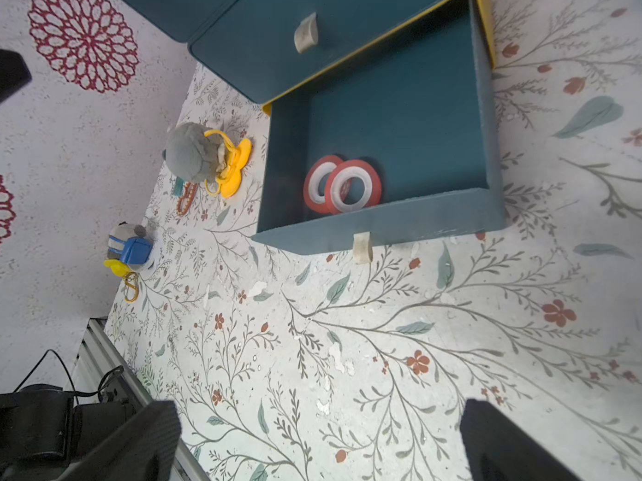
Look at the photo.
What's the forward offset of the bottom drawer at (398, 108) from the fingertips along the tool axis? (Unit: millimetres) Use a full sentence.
Moving straight along its axis, the tool tip reaches the level of the bottom drawer at (398, 108) after 245 mm.
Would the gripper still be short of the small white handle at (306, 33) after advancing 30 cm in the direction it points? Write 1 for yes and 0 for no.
0
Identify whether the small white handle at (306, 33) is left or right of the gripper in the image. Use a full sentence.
Aligning the TCP with the small white handle at (306, 33) requires a shift to the left.
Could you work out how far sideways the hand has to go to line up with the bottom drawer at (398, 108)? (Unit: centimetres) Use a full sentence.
To line the gripper up with the bottom drawer at (398, 108), it needs to move 7.0 cm to the right.
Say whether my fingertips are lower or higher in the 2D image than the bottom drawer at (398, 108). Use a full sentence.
In the 2D image, the fingertips appear lower than the bottom drawer at (398, 108).
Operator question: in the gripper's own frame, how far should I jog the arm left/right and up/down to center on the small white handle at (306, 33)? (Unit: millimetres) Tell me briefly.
You'd move 10 mm to the left and 112 mm up.
